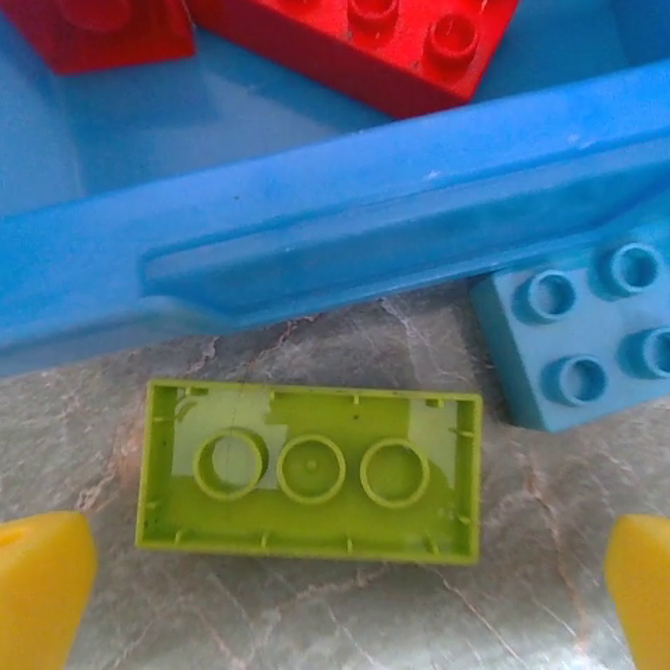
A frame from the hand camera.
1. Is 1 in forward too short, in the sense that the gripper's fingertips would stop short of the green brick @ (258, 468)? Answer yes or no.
no
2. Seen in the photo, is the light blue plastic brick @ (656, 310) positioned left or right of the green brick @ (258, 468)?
right
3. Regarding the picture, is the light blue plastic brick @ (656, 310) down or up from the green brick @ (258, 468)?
up
